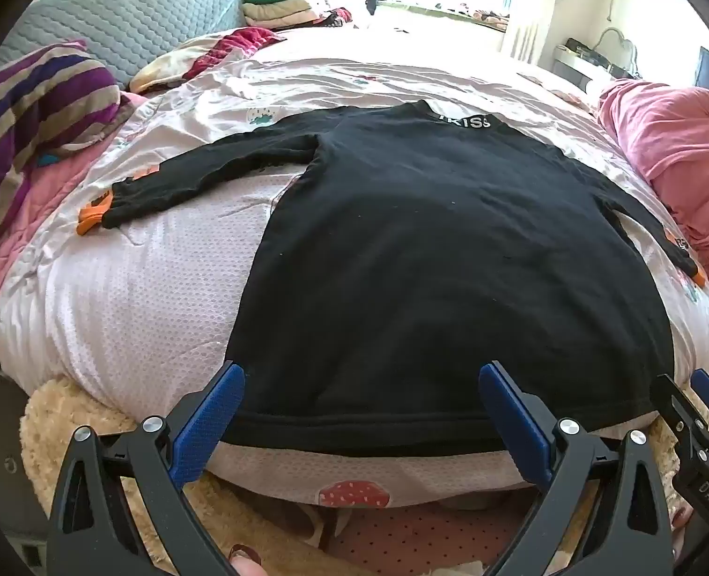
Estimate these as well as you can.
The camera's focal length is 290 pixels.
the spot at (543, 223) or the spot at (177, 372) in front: spot at (177, 372)
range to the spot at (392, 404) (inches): 6.0
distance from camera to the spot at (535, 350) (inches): 6.7
